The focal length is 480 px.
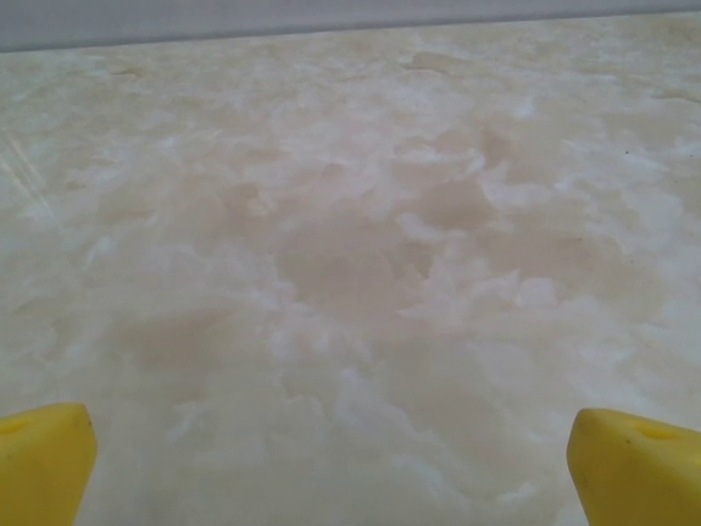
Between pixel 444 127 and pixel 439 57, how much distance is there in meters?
0.085

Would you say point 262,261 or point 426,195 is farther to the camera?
point 426,195

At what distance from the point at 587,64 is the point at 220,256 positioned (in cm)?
28.4

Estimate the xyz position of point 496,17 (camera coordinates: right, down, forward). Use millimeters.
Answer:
(123, -206, 403)

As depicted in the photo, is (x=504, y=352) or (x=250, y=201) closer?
(x=504, y=352)

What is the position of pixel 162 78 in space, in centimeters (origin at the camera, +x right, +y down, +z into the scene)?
(-13.4, -13.2, 33.3)

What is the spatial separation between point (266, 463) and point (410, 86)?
25.2cm

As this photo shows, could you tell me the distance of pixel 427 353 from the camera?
19.4 centimetres

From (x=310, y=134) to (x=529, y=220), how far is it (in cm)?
13.4

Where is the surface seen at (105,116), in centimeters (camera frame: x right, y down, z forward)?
(-16.1, -9.6, 30.5)

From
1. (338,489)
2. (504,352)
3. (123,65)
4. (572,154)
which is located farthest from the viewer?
(123,65)

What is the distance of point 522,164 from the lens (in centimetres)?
26.6

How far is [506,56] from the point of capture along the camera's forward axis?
34.4cm

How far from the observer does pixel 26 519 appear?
0.074 meters

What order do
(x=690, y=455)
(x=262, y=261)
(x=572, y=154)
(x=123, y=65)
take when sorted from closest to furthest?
(x=690, y=455)
(x=262, y=261)
(x=572, y=154)
(x=123, y=65)

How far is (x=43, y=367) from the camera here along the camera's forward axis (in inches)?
7.48

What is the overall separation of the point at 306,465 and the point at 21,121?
11.59 inches

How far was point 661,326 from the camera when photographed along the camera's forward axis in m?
0.201

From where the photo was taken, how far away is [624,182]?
25.7cm

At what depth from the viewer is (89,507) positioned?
6.21 inches

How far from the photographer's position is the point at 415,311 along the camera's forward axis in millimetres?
206

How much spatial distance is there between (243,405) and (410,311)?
7.8 cm

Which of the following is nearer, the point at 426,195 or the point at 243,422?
the point at 243,422
